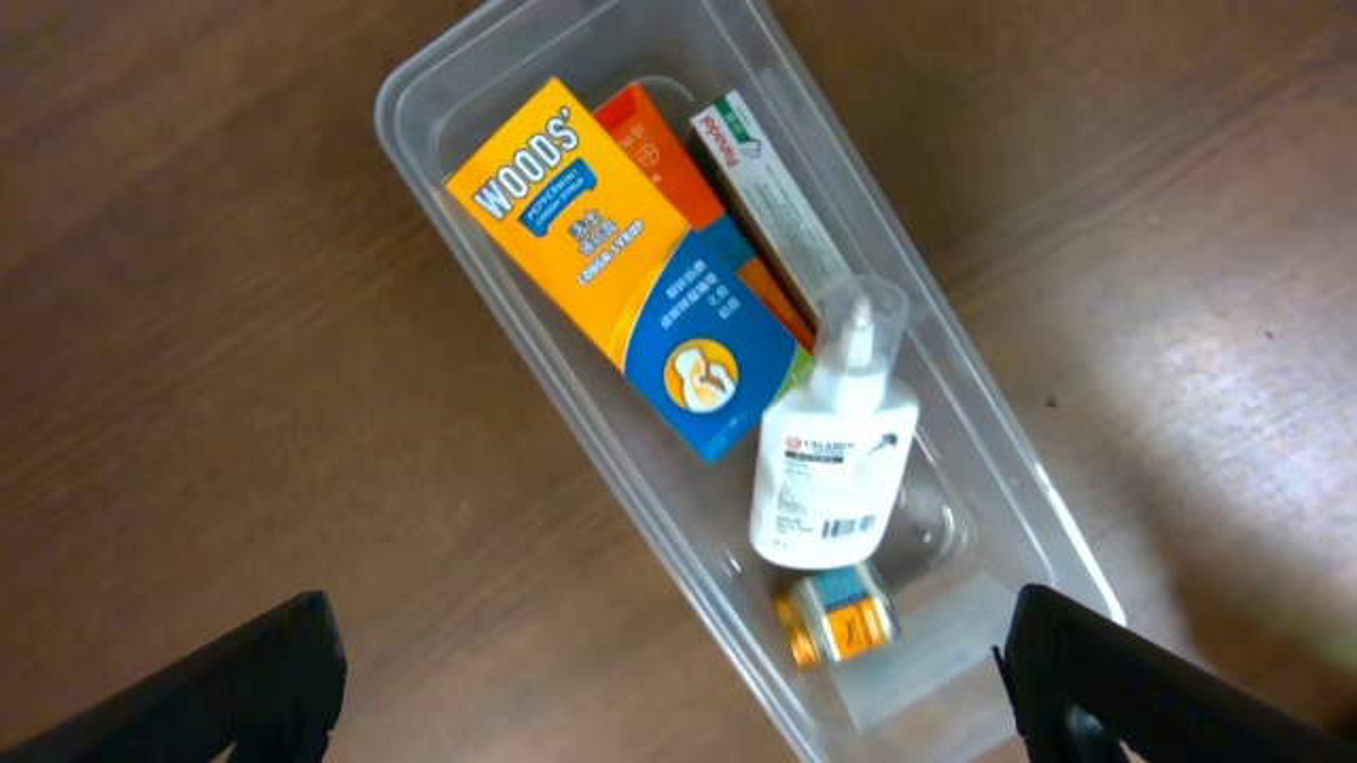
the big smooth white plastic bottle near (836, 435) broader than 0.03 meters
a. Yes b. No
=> a.
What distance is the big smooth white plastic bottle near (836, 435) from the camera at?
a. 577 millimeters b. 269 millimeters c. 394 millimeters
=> b.
